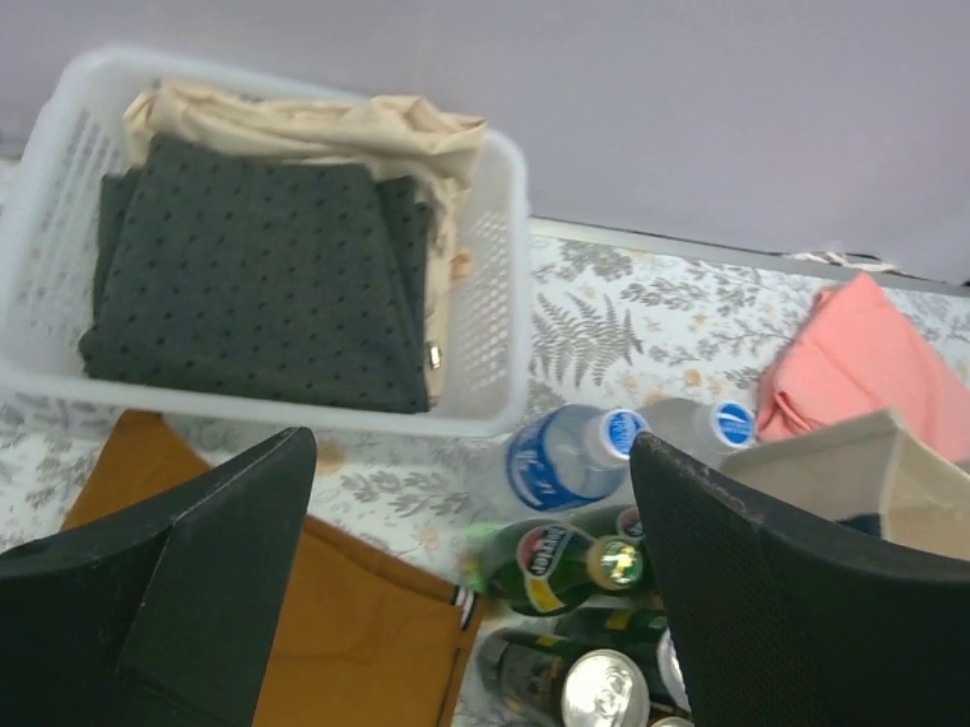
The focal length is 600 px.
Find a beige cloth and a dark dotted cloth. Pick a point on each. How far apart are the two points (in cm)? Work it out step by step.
Beige cloth: pixel (396, 135), depth ≈ 45.2 cm
Dark dotted cloth: pixel (253, 279), depth ≈ 44.9 cm
Offset in the image plane ≈ 15.4 cm
Depth offset = 45.2 − 44.9 = 0.3 cm
Distance = √(offset in the image plane² + depth offset²) = √(15.4² + 0.3²) = 15.4 cm
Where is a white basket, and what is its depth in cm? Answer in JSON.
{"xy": [49, 226], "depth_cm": 38.6}
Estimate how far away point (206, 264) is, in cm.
43.2
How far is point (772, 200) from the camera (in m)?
0.617
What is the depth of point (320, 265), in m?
0.456
